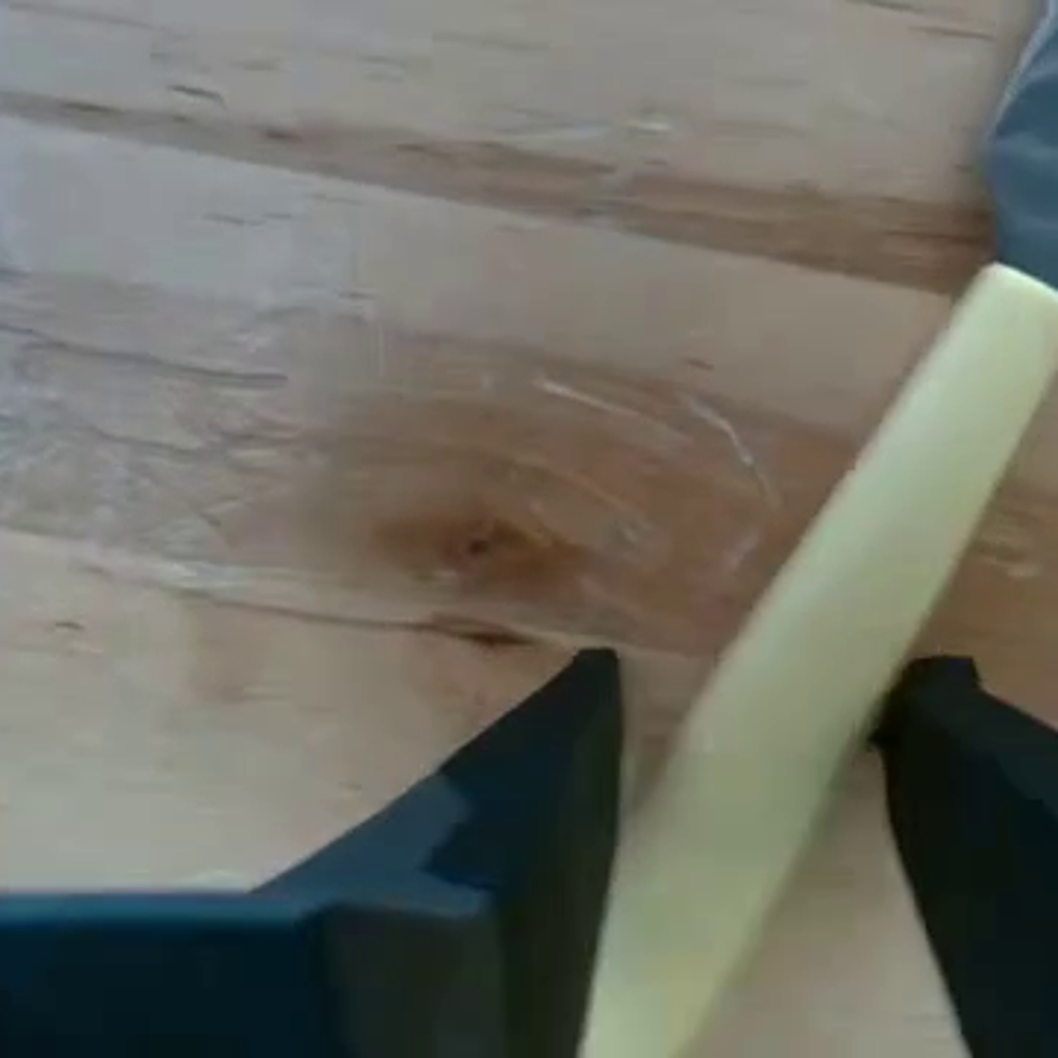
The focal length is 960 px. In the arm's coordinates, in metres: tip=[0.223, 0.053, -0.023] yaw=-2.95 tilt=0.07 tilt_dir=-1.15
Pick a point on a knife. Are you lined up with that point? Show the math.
Knife: pixel (830, 636)
Spot straight below the gripper: (751, 693)
Offset right in the image ≈ 0.007 m
Offset up in the image ≈ 0.013 m
Image right, in the arm's axes = (cos(yaw), sin(yaw)) = (cos(-2.95), sin(-2.95)) = (-0.982, -0.190)
Image up, in the arm's axes = (-sin(yaw), cos(yaw)) = (0.190, -0.982)
Move = offset right × image right + offset up × image up = 0.007 × (-0.982, -0.190) + 0.013 × (0.190, -0.982) = (-0.004, -0.014) m
Target = tip + move = (0.223, 0.053) + (-0.004, -0.014) = (0.219, 0.039) m
Distance to move = √((-0.004)² + (-0.014)²) = 0.015 m
Lined up (within 0.02 m)? 0.015 < 0.02, so yes
